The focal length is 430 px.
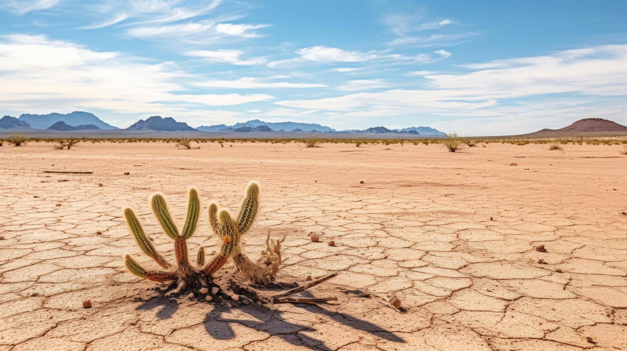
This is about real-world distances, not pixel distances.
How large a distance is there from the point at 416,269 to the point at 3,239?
11.6ft

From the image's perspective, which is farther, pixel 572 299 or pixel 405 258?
pixel 405 258

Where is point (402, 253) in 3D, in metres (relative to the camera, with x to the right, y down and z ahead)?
(0.73, 0.64, 3.53)

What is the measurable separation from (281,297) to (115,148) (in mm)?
22613

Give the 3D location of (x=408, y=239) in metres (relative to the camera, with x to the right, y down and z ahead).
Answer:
(0.87, 0.59, 3.95)

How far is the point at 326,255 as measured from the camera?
3455mm

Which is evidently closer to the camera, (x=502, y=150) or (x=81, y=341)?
(x=81, y=341)

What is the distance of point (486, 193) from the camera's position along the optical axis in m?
6.52

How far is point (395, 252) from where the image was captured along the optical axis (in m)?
3.55

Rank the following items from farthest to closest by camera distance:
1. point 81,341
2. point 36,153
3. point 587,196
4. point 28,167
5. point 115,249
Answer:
point 36,153, point 28,167, point 587,196, point 115,249, point 81,341

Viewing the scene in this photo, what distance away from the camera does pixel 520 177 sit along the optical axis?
27.9 feet

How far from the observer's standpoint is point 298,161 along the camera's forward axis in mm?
13078

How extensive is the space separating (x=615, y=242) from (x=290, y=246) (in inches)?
113

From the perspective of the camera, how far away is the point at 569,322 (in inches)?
89.3

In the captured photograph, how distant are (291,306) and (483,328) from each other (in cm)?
104

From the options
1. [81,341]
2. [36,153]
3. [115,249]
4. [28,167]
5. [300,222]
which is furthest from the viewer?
[36,153]

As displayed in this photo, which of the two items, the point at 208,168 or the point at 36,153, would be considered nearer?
the point at 208,168

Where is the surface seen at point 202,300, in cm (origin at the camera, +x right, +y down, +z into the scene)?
(-65, 73, 251)

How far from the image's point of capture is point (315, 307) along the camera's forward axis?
8.10 ft

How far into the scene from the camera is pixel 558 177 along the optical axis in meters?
8.43

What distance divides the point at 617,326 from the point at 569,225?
8.22ft

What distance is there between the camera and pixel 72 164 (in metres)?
11.4

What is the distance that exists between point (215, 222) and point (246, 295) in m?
0.48
